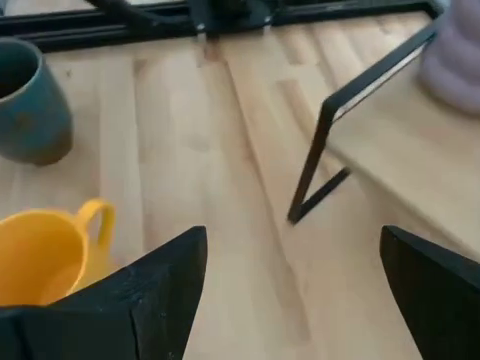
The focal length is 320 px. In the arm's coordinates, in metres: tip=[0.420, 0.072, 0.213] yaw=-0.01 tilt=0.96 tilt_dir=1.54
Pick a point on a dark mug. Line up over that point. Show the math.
Dark mug: at (11, 114)
Where the gripper would land: (271, 340)
Gap right in the image ≈ -0.245 m
Gap up in the image ≈ 0.173 m
Image right, in the arm's axes = (cos(yaw), sin(yaw)) = (cos(-0.01), sin(-0.01)) = (1.000, -0.010)
Image up, in the arm's axes = (-sin(yaw), cos(yaw)) = (0.010, 1.000)
Move = gap right * image right + gap up * image up = -0.245 * (1.000, -0.010) + 0.173 * (0.010, 1.000) = (-0.243, 0.175) m
Goal = tip + move = (0.420, 0.072) + (-0.243, 0.175) = (0.177, 0.247) m
Distance to move = sqrt((-0.243)^2 + 0.175^2) = 0.299 m
Already lined up (within 0.02 m)? 0.299 >= 0.02, so no
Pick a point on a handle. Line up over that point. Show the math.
Handle: at (95, 205)
Where the gripper would land: (271, 340)
Gap right in the image ≈ -0.151 m
Gap up in the image ≈ 0.090 m
Image right, in the arm's axes = (cos(yaw), sin(yaw)) = (cos(-0.01), sin(-0.01)) = (1.000, -0.010)
Image up, in the arm's axes = (-sin(yaw), cos(yaw)) = (0.010, 1.000)
Move = gap right * image right + gap up * image up = -0.151 * (1.000, -0.010) + 0.090 * (0.010, 1.000) = (-0.150, 0.092) m
Goal = tip + move = (0.420, 0.072) + (-0.150, 0.092) = (0.270, 0.164) m
Distance to move = sqrt((-0.150)^2 + 0.092^2) = 0.176 m
Already lined up (within 0.02 m)? 0.176 >= 0.02, so no
